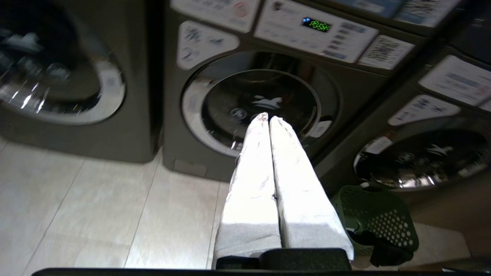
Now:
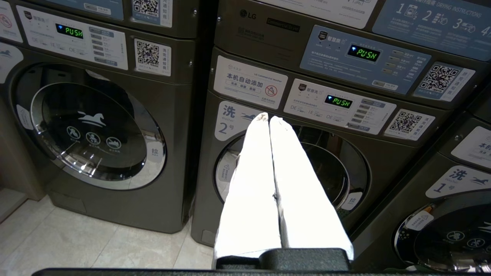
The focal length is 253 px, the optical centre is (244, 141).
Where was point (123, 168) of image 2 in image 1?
[77, 99]
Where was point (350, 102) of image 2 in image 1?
[329, 25]
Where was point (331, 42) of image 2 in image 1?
out of view
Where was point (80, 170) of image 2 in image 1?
[23, 104]
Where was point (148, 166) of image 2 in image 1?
[106, 98]
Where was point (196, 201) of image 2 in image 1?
[165, 132]
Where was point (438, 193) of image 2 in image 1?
[400, 120]
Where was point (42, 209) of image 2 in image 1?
out of view
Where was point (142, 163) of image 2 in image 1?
[99, 94]
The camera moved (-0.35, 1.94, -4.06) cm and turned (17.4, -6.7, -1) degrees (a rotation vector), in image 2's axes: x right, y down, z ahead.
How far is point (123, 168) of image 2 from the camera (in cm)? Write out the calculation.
Same point in image 1: (77, 99)
Lens distortion: small
With the camera's turn undone = (77, 99) rotated by (-17.4, 6.7, 1) degrees = (117, 174)
Disparity in x = 117 - 123 = -6 px, too small to triangulate
Depth by eye ~ 101.3 cm
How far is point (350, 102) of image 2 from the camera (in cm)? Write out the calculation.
Same point in image 1: (329, 25)
Lens distortion: small
With the camera's turn undone = (329, 25) rotated by (-17.4, 6.7, 1) degrees = (356, 108)
Disparity in x = 356 - 350 = 6 px, too small to triangulate
Depth by eye ~ 66.9 cm
